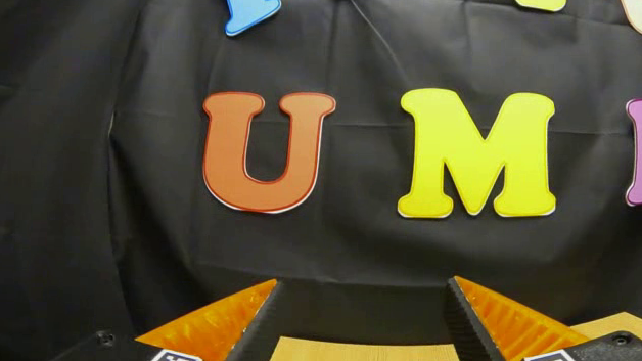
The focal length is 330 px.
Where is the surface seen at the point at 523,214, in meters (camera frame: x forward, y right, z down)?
(0.553, 0.395, 0.085)

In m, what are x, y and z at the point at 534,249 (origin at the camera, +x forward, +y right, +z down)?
(0.551, 0.424, 0.171)

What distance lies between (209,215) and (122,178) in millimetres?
261

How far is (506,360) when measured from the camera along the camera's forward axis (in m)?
0.07

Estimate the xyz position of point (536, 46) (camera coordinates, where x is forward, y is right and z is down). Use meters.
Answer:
(0.576, 0.490, -0.349)

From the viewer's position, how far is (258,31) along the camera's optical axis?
0.73 metres

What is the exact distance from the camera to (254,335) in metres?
0.11

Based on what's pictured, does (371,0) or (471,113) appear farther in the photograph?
(371,0)

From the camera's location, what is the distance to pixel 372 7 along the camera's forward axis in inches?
26.50

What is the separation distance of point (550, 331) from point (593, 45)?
32.55 inches

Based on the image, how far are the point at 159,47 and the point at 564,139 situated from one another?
3.291 feet

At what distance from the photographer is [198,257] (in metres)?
0.69

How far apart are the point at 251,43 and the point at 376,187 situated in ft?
1.64

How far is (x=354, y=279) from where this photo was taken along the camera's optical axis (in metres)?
0.61

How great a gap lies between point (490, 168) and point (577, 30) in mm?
483

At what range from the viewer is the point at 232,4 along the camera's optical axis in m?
0.75

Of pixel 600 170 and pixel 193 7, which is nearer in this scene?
pixel 600 170

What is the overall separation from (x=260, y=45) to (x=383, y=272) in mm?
645

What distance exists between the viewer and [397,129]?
25.02 inches

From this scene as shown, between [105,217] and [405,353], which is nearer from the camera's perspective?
[405,353]

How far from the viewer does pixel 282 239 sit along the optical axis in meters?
0.65
